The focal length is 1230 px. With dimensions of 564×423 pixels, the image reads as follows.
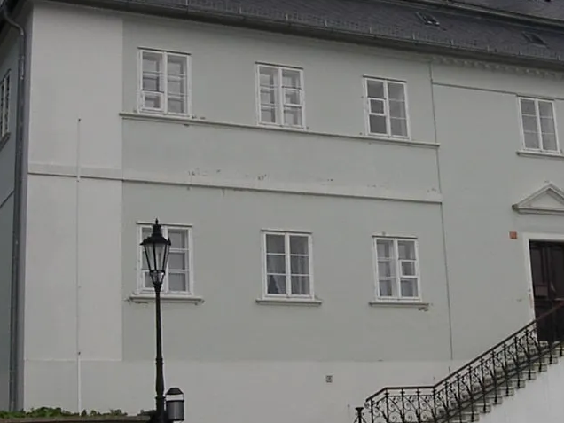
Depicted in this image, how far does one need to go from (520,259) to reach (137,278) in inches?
352

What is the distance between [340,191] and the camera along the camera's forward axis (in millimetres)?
25513

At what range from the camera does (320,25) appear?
2593 centimetres

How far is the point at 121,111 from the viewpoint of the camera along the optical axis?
23929 mm

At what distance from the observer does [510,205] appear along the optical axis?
2741cm

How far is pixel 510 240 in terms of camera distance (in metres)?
27.2

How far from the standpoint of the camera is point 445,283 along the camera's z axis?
26.1m

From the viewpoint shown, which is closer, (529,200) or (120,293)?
(120,293)

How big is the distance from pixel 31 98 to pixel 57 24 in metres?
1.59

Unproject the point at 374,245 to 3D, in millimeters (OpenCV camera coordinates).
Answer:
(1932, 703, 25669)

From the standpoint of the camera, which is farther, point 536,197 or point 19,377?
point 536,197

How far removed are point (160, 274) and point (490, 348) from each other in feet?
28.9

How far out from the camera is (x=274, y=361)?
78.5 feet

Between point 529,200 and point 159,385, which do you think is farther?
point 529,200

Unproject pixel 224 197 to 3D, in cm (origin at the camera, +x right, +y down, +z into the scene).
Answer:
(-111, -28, 2439)

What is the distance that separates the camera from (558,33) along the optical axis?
3181cm

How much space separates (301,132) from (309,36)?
2.16 meters

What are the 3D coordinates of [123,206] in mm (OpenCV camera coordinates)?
(-2955, -108, 23494)

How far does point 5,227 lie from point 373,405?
8.02 metres

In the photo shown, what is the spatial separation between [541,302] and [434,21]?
23.8 feet

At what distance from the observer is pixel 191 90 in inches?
972
